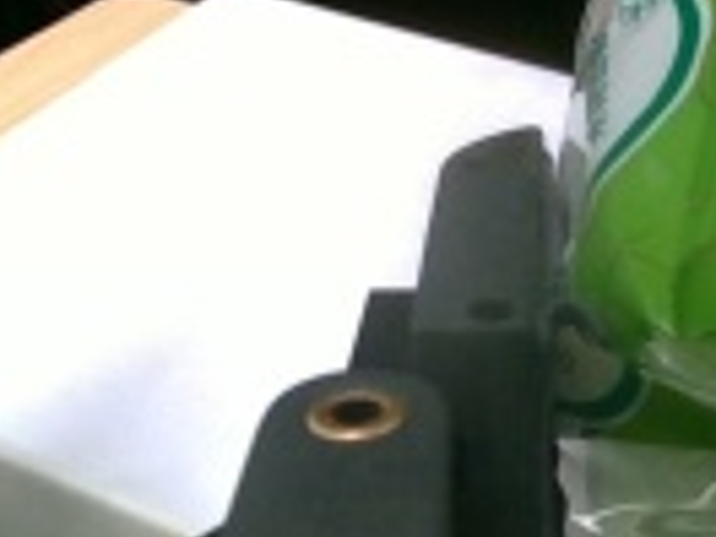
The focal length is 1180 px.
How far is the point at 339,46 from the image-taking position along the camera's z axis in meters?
0.614

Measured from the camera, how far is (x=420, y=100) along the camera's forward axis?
1.887 ft

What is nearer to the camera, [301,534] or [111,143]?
[301,534]

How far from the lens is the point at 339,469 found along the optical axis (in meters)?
0.068

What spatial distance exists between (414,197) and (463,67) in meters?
0.120

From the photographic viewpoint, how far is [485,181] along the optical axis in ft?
0.317

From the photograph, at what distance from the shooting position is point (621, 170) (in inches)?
3.04

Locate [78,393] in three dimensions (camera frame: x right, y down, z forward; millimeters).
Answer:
(-92, 41, 420)

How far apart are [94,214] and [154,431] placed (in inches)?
5.00

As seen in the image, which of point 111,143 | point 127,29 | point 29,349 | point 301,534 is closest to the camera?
point 301,534

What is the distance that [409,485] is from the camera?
0.066 meters

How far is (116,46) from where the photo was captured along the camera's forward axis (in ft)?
2.080

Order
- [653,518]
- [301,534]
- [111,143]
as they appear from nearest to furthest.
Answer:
1. [301,534]
2. [653,518]
3. [111,143]

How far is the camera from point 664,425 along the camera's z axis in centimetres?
8.2

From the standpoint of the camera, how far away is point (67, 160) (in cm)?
53.0

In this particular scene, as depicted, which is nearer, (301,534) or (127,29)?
(301,534)

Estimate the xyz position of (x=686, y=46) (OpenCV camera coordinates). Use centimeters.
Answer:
(2.2, -1.5, 7.4)

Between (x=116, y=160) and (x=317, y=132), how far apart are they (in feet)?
0.291

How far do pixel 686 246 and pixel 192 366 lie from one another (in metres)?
0.367

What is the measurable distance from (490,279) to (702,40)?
2.2 centimetres

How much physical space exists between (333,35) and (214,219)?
17.0 centimetres

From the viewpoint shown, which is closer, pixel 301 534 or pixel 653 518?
pixel 301 534

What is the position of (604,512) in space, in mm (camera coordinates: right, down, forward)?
(18, 18, 88)
